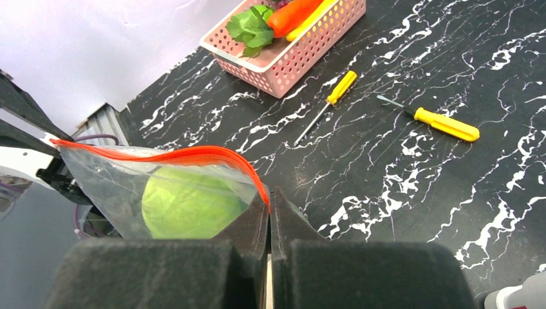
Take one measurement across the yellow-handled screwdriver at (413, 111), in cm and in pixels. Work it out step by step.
True span ≈ 15.1 cm
Opposite edges: (377, 98), (478, 137)
Apparent span = √((478 - 377)² + (137 - 98)²) = 108 px
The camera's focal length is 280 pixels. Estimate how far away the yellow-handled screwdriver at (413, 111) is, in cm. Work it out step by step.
Distance = focal length · true span / apparent span = 280 · 15.1 / 108 = 39.1 cm
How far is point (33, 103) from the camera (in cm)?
24.2
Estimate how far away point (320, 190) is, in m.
0.403
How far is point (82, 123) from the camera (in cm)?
70.6
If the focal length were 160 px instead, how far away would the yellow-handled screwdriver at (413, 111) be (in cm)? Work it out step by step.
Distance = focal length · true span / apparent span = 160 · 15.1 / 108 = 22.4 cm
